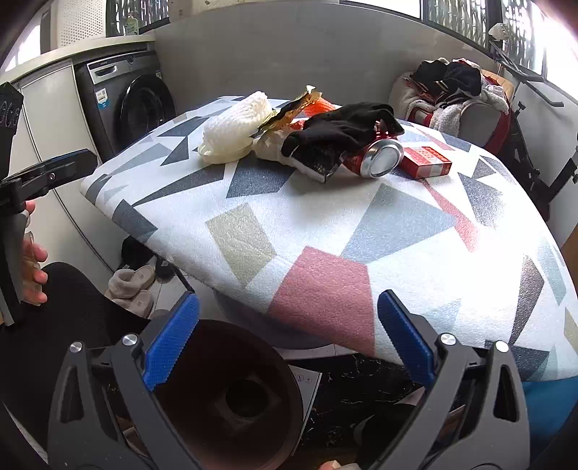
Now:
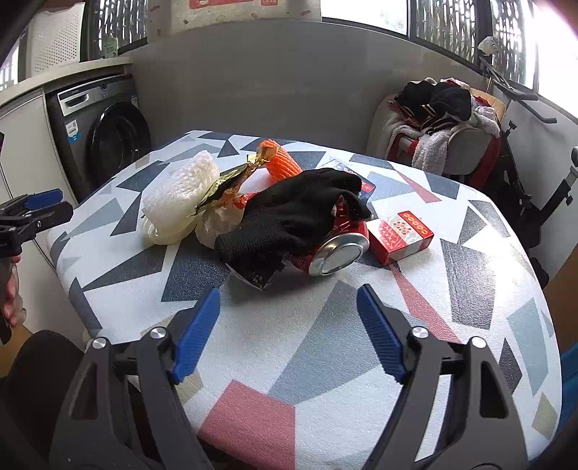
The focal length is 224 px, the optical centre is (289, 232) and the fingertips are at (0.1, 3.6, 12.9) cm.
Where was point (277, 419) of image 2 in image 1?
[352, 277]
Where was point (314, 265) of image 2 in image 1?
[364, 166]
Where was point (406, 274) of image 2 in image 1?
[434, 187]
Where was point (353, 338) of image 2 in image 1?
[403, 218]
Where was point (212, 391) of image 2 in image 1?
[287, 258]
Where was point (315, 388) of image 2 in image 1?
[380, 250]
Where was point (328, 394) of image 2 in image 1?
[392, 256]
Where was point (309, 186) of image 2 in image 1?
[354, 111]
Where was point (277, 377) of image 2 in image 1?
[346, 242]
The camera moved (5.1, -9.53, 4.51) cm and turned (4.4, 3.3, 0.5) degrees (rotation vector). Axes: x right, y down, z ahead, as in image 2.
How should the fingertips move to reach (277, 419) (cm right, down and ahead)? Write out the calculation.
In image 1: (352, 277)
Lens distortion: too large to triangulate
Estimated depth ≈ 12.7 cm
Right of the camera ≈ -0.9 cm
Down from the camera ≈ 14.4 cm
From the fingertips = (right, down, depth) − fingertips = (-0.9, 14.4, 12.7) − (0.1, 3.6, 12.9) = (-1.0, 10.8, -0.2) cm
Between the fingers? no
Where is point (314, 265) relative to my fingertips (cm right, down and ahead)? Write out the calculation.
In image 1: (364, 166)
Lens distortion: too large to triangulate
Estimated depth ≈ 20.7 cm
Right of the camera = (x − centre x) × depth / focal length = (314 − 289) × 20.7 / 224 = 2.3 cm
Down from the camera = (y − centre y) × depth / focal length = (265 − 232) × 20.7 / 224 = 3.0 cm
From the fingertips = (right, down, depth) − fingertips = (2.3, 3.0, 20.7) − (0.1, 3.6, 12.9) = (2.2, -0.6, 7.8) cm
Between the fingers? no
